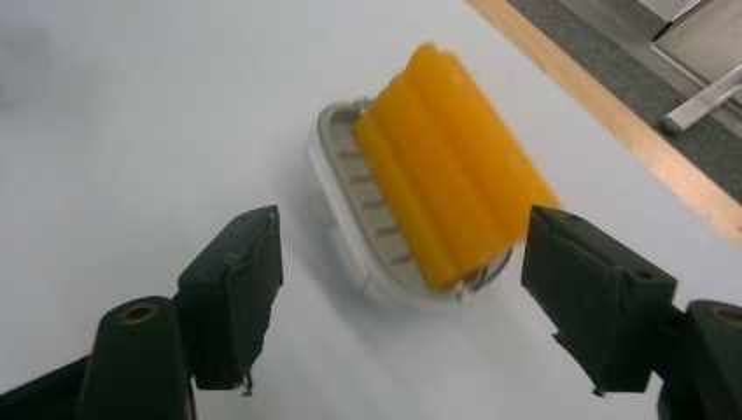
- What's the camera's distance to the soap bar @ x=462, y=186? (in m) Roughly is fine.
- about 0.18 metres
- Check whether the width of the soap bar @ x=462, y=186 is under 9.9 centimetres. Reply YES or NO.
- YES
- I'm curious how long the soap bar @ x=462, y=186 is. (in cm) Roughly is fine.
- about 11 centimetres
